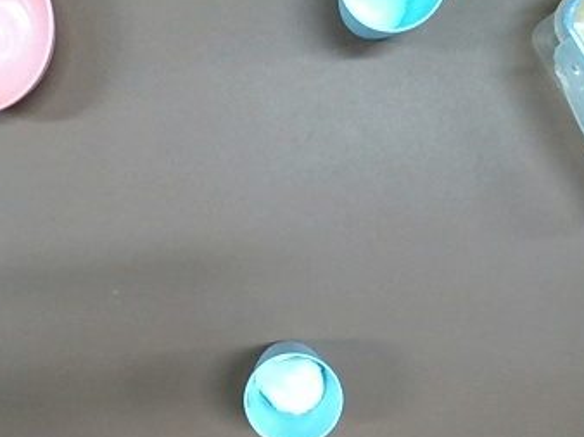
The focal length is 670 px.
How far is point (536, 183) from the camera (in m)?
0.561
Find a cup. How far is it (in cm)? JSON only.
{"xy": [289, 363], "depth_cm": 56.8}
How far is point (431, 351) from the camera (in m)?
0.593
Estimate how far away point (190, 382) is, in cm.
60.4
